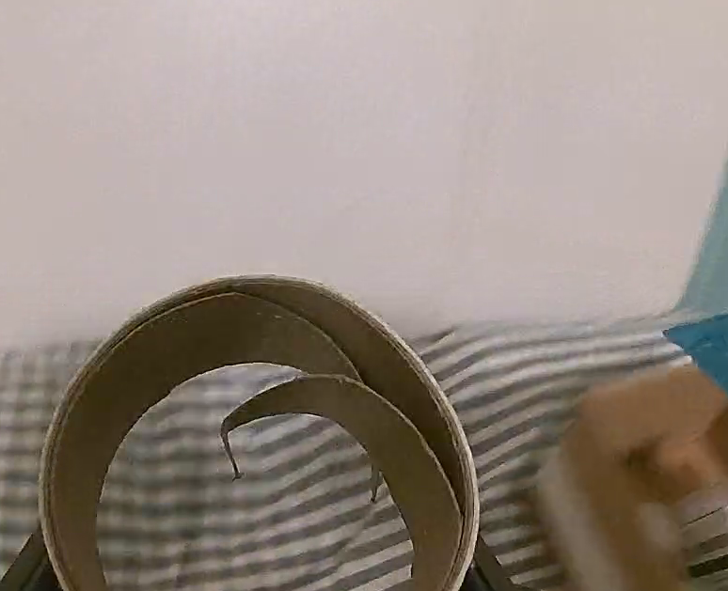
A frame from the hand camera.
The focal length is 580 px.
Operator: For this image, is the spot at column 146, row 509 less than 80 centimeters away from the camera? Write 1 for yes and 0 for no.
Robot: 1
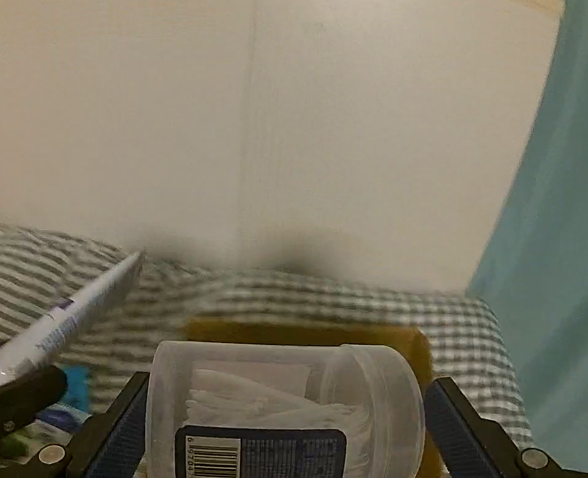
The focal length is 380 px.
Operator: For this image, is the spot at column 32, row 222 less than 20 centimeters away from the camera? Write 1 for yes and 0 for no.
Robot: 0
